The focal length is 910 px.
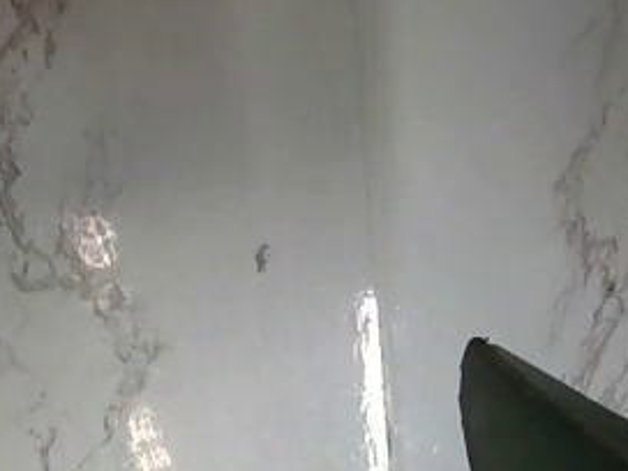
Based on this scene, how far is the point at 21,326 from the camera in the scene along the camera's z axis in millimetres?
160

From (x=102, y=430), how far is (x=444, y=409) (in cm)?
9.7

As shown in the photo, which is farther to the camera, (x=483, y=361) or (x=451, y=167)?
(x=451, y=167)

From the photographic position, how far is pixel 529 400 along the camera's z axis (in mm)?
120

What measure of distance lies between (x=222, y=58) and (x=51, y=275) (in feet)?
0.16

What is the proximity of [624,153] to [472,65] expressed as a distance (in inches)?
2.44

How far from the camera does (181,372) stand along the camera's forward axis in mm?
185

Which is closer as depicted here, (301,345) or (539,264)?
(301,345)

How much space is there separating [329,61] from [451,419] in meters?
0.11

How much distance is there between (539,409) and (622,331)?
164mm

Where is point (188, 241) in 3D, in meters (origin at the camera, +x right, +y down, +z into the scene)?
(-0.024, 0.001, 0.173)

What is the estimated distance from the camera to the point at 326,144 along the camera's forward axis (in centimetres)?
18.3

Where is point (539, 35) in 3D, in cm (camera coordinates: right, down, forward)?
(4.8, -4.3, 20.3)

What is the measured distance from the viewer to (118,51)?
0.492ft

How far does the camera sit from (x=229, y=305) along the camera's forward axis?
18.5 cm

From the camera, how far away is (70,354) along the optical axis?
0.551ft

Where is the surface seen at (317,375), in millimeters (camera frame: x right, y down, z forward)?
(0, 32, 208)

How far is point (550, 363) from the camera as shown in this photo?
0.26m

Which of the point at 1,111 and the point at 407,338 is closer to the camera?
the point at 1,111

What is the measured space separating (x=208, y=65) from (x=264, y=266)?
45mm

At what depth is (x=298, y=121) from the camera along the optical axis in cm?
17.6

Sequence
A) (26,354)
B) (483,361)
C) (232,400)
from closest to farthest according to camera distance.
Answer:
(483,361), (26,354), (232,400)

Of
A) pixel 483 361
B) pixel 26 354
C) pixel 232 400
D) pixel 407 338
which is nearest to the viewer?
pixel 483 361
